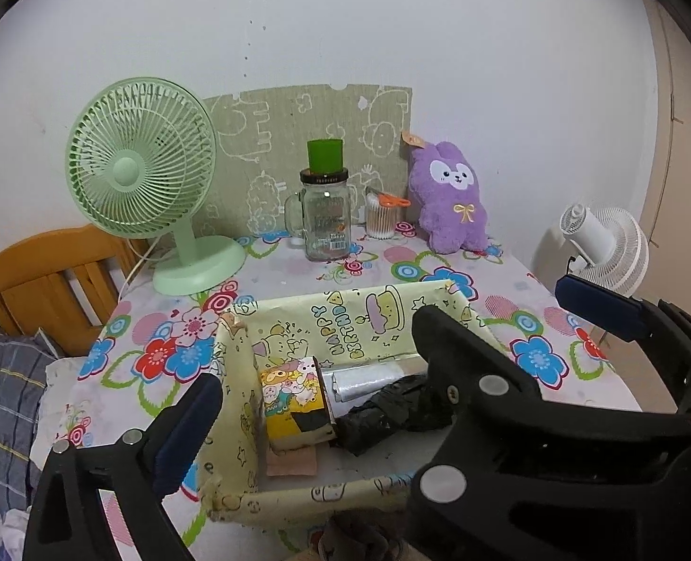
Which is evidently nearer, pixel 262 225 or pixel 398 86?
pixel 398 86

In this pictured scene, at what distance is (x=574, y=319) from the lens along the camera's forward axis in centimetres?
33.5

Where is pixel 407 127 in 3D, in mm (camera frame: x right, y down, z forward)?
(122, -296, 499)

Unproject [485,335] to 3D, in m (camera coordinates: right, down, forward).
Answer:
(0.101, 0.038, 0.190)

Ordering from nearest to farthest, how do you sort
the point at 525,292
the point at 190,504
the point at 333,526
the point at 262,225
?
1. the point at 333,526
2. the point at 190,504
3. the point at 525,292
4. the point at 262,225

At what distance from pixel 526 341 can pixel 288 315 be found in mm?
286

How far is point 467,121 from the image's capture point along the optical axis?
0.50 metres

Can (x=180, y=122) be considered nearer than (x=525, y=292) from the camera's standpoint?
Yes

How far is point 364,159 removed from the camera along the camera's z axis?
1.719ft

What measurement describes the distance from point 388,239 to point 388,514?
1.460ft

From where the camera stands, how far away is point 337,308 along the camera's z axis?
23.3 centimetres

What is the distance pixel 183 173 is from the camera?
0.933 feet

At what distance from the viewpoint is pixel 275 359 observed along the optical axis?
0.812ft

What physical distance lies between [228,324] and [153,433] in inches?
5.58

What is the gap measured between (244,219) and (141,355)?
0.34 metres

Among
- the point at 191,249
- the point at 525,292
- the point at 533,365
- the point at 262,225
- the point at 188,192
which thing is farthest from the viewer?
the point at 262,225

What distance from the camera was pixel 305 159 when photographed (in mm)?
506

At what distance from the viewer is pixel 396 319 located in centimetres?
24.7

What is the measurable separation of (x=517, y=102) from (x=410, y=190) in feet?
1.19

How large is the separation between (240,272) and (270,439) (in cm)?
31.4

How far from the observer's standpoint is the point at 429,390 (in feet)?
0.71

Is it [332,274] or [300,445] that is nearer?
[300,445]

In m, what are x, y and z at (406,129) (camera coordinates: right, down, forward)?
(0.118, -0.293, 0.502)
